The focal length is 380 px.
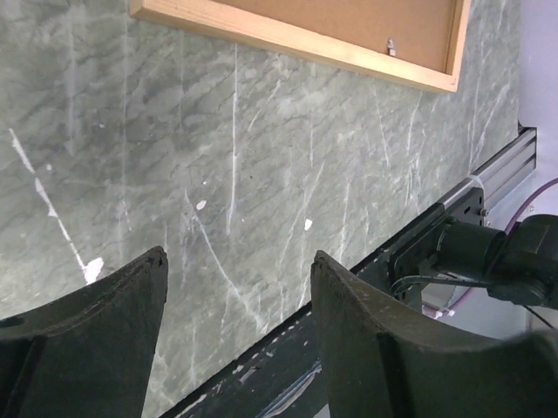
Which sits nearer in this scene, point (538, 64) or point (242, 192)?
point (242, 192)

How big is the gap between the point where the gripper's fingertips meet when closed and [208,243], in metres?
0.124

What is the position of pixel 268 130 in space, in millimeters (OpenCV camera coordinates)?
(-9, -59, 283)

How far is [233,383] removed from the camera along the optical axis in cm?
30.7

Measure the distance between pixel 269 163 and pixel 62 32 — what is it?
157 millimetres

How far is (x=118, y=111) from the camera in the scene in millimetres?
211

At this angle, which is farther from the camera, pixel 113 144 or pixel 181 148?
pixel 181 148

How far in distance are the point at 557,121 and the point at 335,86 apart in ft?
1.500

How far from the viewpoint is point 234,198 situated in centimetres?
27.4

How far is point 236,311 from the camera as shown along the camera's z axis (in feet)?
0.970

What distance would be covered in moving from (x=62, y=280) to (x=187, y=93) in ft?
0.446

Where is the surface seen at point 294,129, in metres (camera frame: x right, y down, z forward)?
(0.011, -0.063, 0.298)

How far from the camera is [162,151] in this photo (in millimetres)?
233

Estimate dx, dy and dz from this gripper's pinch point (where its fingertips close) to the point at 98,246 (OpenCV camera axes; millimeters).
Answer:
(-92, 4, 70)

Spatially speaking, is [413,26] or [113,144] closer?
[113,144]

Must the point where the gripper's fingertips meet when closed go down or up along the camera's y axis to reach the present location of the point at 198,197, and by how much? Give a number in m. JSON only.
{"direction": "up", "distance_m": 0.026}

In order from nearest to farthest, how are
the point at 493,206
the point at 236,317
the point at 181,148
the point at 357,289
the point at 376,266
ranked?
1. the point at 357,289
2. the point at 181,148
3. the point at 236,317
4. the point at 376,266
5. the point at 493,206

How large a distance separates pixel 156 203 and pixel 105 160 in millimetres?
41

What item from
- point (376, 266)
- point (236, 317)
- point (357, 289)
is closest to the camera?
point (357, 289)

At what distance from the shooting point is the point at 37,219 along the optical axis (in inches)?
7.66

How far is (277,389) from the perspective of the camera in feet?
1.121

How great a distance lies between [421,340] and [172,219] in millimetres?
205

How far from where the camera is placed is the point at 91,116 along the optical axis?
0.203 meters

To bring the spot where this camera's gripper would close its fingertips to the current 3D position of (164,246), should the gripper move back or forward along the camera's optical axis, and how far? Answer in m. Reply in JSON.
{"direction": "forward", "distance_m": 0.097}

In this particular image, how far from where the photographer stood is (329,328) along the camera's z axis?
0.367ft

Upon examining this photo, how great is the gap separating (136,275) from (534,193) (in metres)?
0.697

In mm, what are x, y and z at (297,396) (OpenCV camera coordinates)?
(17, 178, 356)
